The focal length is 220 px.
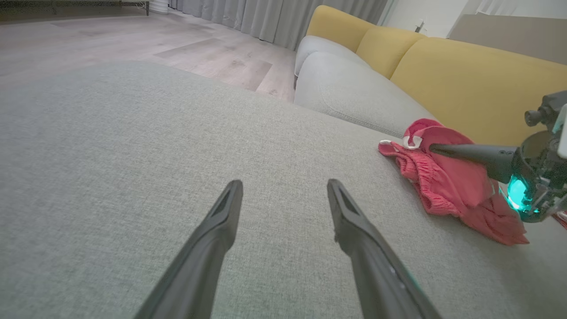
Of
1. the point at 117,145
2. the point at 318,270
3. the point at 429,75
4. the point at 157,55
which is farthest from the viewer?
the point at 157,55

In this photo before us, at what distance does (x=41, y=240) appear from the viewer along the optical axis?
12.1cm

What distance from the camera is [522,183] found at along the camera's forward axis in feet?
0.680

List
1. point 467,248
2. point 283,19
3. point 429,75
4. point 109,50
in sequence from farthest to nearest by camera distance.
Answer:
point 283,19, point 109,50, point 429,75, point 467,248

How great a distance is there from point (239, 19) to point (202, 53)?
1862 mm

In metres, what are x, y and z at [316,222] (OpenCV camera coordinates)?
(0.029, 0.046, 0.189)

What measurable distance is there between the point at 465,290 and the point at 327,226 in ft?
0.436

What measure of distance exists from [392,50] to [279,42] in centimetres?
217.0

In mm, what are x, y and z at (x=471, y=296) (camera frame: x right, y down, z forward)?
(162, 110, 178)

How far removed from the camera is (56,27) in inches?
51.21

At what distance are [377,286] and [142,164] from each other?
0.194 m

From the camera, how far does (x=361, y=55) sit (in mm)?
2269

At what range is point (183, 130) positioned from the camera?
0.766 feet

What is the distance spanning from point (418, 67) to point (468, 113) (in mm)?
559

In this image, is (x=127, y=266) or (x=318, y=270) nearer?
(x=127, y=266)

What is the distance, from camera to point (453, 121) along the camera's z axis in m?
0.865

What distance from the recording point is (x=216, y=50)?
78.24 inches

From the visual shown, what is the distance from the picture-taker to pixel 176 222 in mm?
154

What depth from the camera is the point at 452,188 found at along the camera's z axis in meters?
0.232

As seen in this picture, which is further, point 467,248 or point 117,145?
point 467,248

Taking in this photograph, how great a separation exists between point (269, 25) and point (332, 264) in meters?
3.732

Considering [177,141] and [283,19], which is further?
[283,19]

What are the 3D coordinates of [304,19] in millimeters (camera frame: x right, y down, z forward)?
(305, -2190, 3110)
